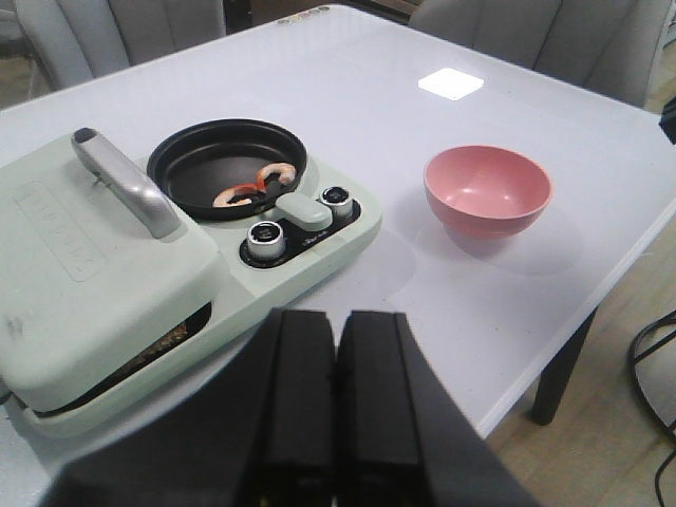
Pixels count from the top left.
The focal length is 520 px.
What's the z-distance of point x=219, y=357 from the camera? Reply in plain English.
Close to 45.5 cm.
Report the depth value at point x=237, y=220. Reply in plain English.
About 50.6 cm from the camera.
How far into the scene is point x=496, y=246, counting from the camera? Reply in plain English.
56.7 cm from the camera.
Point x=262, y=235 closer than 70 cm to the lens?
Yes.
Work out how far point x=350, y=137 is from the camera's viewpoint. Reply in plain English.
Around 73.3 cm.
Which is closer to where the photo was taken from, point x=608, y=48 or point x=69, y=44? Reply in plain English.
Point x=608, y=48 is nearer.
